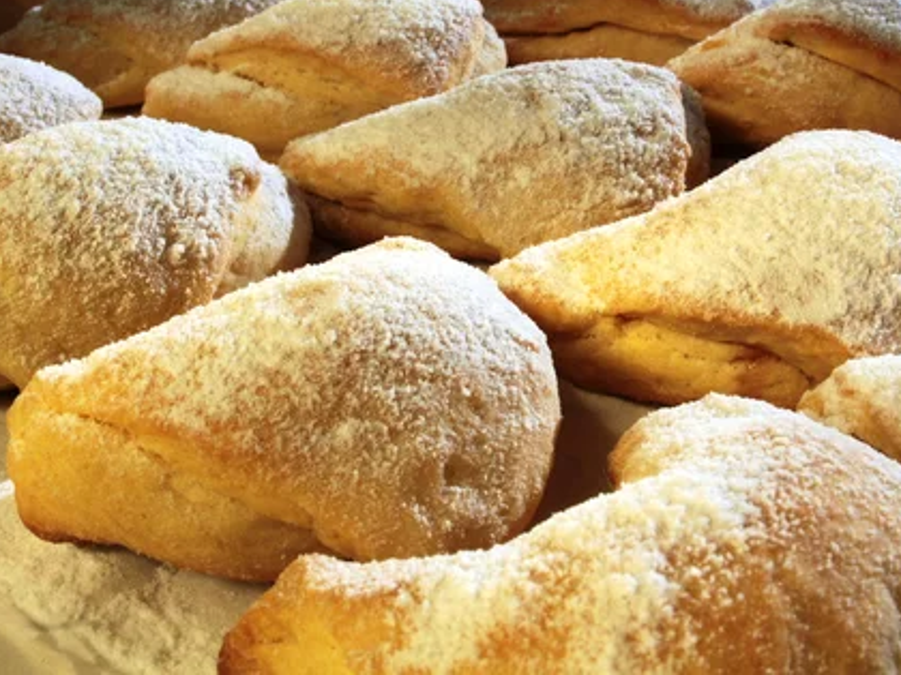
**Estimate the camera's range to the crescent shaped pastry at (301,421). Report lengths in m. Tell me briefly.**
The crescent shaped pastry at (301,421) lies at roughly 0.302 meters from the camera.

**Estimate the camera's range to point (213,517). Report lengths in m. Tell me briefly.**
Point (213,517) lies at roughly 0.304 meters from the camera.

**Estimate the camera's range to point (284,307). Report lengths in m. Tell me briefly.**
Point (284,307) lies at roughly 0.317 meters from the camera.

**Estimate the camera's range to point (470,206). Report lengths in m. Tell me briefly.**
Point (470,206) lies at roughly 0.377 meters from the camera.

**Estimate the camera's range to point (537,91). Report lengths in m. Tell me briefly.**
Point (537,91) lies at roughly 0.389 meters from the camera.

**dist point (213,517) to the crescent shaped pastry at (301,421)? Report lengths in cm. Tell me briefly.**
The 3D distance between point (213,517) and the crescent shaped pastry at (301,421) comes to 2.0 centimeters.

